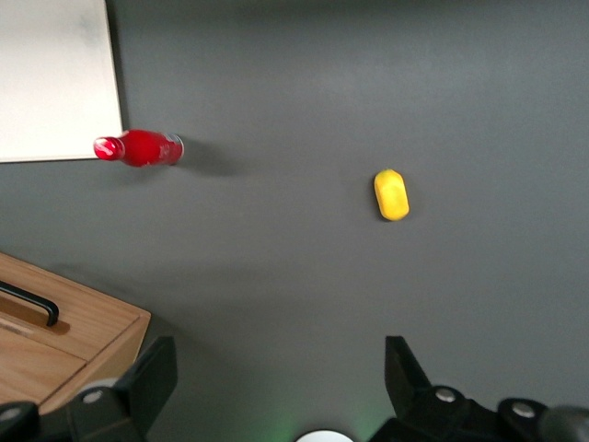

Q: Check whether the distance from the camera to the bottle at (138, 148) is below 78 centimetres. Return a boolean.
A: True
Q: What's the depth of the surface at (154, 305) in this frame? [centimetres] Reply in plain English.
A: Depth: 64.9 centimetres.
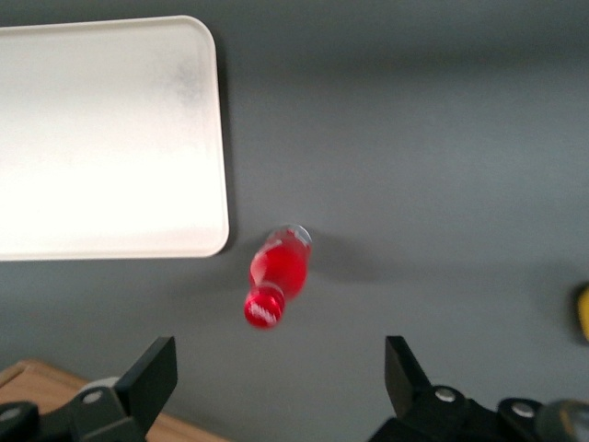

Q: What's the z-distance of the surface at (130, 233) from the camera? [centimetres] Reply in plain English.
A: It's roughly 42.8 centimetres from the lens.
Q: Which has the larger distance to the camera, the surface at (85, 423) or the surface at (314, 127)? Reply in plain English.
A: The surface at (314, 127), I'd say.
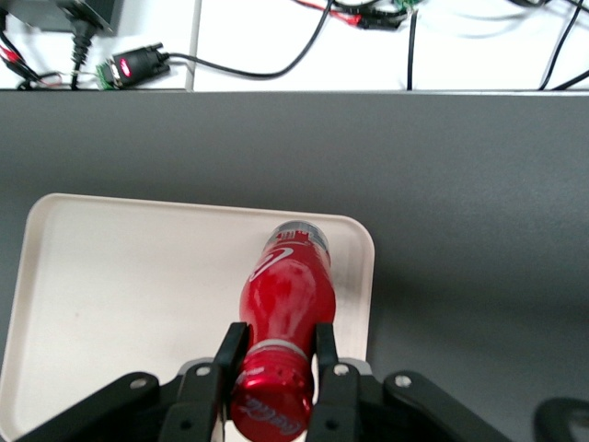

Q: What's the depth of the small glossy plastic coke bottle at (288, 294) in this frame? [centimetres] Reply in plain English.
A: Close to 15.6 centimetres.
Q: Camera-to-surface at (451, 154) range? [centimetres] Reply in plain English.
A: Roughly 34.2 centimetres from the viewpoint.
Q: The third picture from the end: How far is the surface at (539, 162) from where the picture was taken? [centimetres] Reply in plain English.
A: About 58.8 centimetres.
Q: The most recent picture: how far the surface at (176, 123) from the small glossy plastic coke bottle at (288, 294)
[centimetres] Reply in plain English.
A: That's roughly 29.9 centimetres.
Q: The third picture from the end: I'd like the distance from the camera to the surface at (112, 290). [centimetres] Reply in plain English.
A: The surface at (112, 290) sits about 64.5 centimetres away.
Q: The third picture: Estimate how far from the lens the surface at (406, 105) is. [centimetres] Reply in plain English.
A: Close to 35.3 centimetres.
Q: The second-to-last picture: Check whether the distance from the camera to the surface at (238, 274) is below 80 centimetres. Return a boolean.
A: True
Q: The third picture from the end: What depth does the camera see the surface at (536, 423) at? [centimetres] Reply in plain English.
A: Somewhere near 8.4 centimetres.
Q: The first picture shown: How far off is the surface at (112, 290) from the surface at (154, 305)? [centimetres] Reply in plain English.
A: Straight line: 8.0 centimetres.
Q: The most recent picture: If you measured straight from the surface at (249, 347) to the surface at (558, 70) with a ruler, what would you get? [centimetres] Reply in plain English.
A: 40.6 centimetres
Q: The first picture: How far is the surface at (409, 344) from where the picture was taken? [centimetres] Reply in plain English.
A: About 65.7 centimetres from the camera.
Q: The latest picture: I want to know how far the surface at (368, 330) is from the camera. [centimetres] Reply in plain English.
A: Close to 33.8 centimetres.
